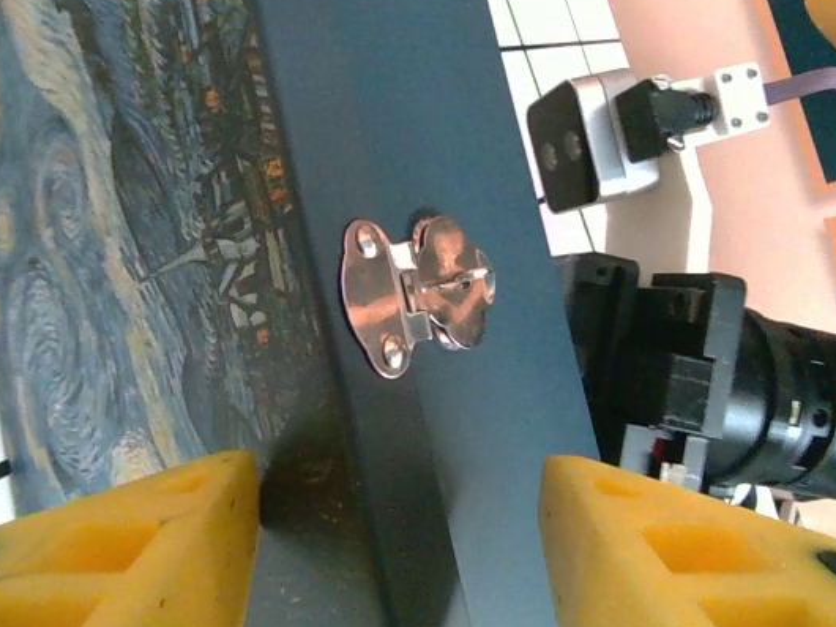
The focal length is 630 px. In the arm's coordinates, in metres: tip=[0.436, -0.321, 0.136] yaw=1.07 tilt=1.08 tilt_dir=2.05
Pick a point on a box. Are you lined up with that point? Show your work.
Box: at (283, 225)
Spot straight below the gripper: (400, 485)
Offset right in the picture ≈ -0.027 m
Offset up in the picture ≈ 0.033 m
Picture right, in the arm's axes = (cos(yaw), sin(yaw)) = (cos(1.07), sin(1.07)) = (0.480, 0.877)
Picture up, in the arm's axes = (-sin(yaw), cos(yaw)) = (-0.877, 0.480)
Move = offset right * picture right + offset up * picture up = -0.027 * (0.480, 0.877) + 0.033 * (-0.877, 0.480) = (-0.042, -0.008) m
Target = tip + move = (0.436, -0.321) + (-0.042, -0.008) = (0.394, -0.329) m
Distance to move = sqrt((-0.042)^2 + (-0.008)^2) = 0.043 m
Lined up (within 0.02 m)? 0.043 >= 0.02, so no
